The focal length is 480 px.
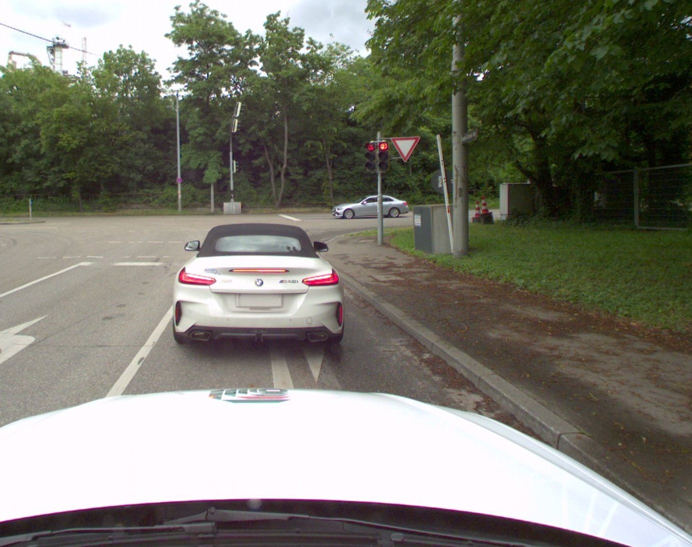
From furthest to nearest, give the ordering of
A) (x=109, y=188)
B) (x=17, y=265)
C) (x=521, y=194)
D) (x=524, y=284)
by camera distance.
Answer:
(x=109, y=188)
(x=521, y=194)
(x=17, y=265)
(x=524, y=284)

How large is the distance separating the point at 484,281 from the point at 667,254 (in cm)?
338

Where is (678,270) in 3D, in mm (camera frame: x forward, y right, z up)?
(8665, 4858, 143)

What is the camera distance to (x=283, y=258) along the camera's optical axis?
5.09 m

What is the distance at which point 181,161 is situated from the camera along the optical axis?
37747 mm

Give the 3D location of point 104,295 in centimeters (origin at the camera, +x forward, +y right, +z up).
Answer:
(750, -401, -40)

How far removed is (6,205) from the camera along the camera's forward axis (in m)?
35.2

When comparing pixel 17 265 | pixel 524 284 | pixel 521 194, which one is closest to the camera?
pixel 524 284

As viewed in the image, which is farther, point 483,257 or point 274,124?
point 274,124

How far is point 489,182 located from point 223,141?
2295cm

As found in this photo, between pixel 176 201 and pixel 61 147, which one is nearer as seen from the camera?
pixel 61 147

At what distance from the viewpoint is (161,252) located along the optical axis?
13373 mm

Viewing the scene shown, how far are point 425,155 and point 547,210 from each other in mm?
22734

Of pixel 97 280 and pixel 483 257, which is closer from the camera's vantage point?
pixel 97 280

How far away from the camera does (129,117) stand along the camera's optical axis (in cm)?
3563

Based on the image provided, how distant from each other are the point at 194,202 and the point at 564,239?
1245 inches

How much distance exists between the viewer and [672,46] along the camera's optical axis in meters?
5.68

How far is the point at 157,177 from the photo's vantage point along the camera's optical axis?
41.7m

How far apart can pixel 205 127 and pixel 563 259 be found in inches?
1317

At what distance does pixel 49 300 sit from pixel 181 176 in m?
34.9

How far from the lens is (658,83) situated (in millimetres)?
21158

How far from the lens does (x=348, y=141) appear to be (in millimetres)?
42757

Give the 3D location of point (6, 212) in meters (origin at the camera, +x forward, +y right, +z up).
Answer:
(35.03, -28.15, 4.68)
